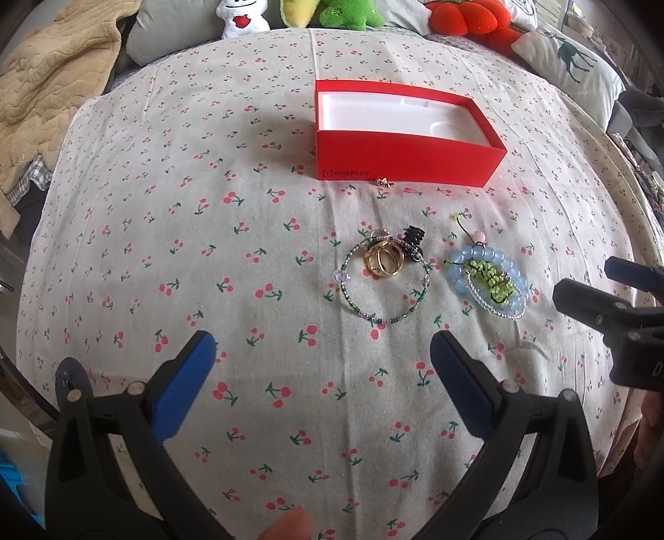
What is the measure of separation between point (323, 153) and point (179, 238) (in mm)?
137

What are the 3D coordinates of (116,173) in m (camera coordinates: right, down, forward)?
(-0.268, -0.115, 0.240)

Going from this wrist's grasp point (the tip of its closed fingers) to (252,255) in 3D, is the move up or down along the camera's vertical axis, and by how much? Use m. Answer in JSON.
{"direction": "up", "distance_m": 0.039}

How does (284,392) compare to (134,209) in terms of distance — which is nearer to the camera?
(284,392)

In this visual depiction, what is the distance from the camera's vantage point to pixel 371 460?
0.117m

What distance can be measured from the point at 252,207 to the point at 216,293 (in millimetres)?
75

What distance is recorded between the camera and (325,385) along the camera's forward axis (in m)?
0.142

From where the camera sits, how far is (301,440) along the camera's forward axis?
124 millimetres

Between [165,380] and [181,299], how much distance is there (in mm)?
115

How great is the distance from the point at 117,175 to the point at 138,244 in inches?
5.59

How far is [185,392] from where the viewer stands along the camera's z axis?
73 millimetres

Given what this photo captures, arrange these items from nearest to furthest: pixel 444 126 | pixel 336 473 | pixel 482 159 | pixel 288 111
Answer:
pixel 336 473 → pixel 482 159 → pixel 444 126 → pixel 288 111

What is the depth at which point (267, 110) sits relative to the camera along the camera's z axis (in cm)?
26.1

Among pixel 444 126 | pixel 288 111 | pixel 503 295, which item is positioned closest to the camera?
pixel 503 295

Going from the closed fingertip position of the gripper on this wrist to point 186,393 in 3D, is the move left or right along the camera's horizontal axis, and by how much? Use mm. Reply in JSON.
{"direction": "left", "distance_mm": 48}

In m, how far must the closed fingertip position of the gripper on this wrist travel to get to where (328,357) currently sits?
0.033

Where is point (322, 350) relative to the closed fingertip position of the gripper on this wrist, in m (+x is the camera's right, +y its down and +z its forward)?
(0.001, 0.021, 0.023)

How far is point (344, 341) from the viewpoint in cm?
15.7

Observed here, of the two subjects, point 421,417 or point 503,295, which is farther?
point 503,295

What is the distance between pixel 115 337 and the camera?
15.3cm

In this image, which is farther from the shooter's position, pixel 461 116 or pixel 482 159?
pixel 461 116

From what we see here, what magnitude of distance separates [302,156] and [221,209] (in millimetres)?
92

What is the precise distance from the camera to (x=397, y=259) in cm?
18.2

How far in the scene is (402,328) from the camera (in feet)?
0.528

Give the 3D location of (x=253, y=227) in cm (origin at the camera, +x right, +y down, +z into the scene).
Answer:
(-5.2, -2.6, 19.2)

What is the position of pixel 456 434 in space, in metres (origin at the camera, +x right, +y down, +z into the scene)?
(0.087, 0.111, 0.119)

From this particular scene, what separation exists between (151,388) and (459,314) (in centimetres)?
18.5
